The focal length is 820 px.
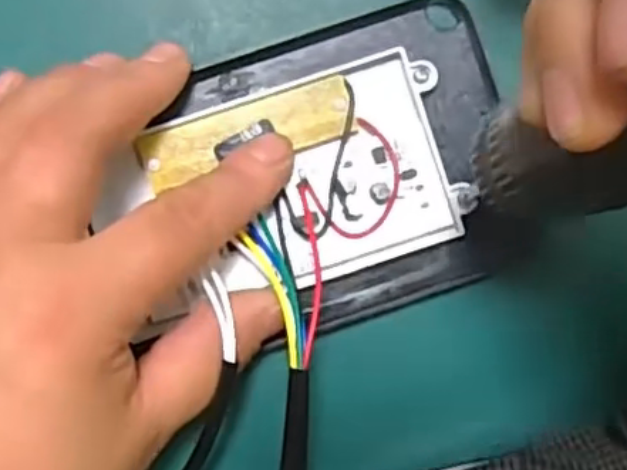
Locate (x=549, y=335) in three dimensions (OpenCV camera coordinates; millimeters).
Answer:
(72, 31, 257)

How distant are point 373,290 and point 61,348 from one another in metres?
0.10

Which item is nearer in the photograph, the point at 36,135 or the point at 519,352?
the point at 36,135

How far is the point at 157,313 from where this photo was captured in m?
0.25

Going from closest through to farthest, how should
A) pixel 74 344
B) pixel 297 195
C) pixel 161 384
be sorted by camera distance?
1. pixel 74 344
2. pixel 161 384
3. pixel 297 195

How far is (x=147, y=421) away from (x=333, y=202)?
0.276 feet

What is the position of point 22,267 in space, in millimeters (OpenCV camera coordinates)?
(-71, 8, 199)

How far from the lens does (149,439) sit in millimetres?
223

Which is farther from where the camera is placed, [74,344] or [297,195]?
[297,195]

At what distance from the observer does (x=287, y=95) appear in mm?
253

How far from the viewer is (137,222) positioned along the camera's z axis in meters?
0.21

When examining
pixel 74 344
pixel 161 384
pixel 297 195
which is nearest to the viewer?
pixel 74 344

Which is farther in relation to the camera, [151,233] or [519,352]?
[519,352]

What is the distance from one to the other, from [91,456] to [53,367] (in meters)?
0.03

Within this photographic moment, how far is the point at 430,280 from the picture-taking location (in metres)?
0.26

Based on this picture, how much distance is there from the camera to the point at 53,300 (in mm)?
197

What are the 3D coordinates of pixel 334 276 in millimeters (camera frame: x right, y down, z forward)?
(6, 12, 252)

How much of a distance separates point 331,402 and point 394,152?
80 mm

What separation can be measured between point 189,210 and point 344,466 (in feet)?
0.32

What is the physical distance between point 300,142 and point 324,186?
1.5 centimetres

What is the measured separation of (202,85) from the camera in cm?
25.3

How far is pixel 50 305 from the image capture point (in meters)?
0.20

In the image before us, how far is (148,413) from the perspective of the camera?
22.1cm
